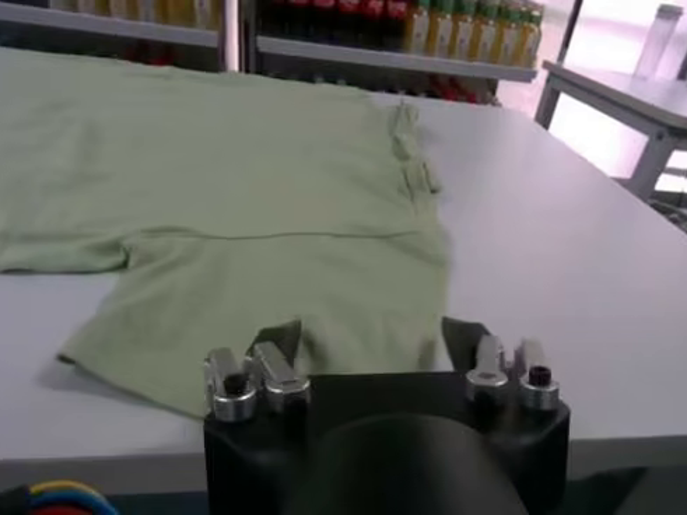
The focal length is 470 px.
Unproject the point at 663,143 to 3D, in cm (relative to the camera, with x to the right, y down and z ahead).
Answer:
(66.1, -23.6, 89.5)

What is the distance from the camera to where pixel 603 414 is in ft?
0.699

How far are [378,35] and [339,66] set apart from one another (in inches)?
6.16

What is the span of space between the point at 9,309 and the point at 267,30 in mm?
1285

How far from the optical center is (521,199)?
0.401 m

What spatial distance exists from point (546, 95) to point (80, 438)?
1.443 meters

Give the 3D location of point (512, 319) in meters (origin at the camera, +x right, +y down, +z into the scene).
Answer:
(0.100, 0.037, 0.264)

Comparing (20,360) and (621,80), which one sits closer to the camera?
(20,360)

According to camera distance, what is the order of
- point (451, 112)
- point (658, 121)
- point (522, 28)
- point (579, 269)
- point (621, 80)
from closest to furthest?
point (579, 269), point (451, 112), point (658, 121), point (621, 80), point (522, 28)

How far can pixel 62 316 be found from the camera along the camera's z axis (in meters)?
0.226

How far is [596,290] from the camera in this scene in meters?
0.300

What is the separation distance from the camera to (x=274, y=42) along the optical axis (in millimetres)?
1272

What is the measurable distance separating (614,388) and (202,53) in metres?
1.439

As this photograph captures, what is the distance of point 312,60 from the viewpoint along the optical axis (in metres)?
1.440

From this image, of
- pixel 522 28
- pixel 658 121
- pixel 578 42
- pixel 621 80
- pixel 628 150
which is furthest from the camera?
pixel 628 150

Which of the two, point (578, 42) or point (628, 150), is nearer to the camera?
point (578, 42)

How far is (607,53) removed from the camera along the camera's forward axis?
201.9cm

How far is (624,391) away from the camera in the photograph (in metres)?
0.227

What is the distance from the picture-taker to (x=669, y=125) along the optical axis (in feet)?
2.881

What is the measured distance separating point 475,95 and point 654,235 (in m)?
1.250

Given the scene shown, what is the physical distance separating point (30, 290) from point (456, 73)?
4.629 feet

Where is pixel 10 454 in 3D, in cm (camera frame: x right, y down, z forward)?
(-11.8, 7.0, 17.6)
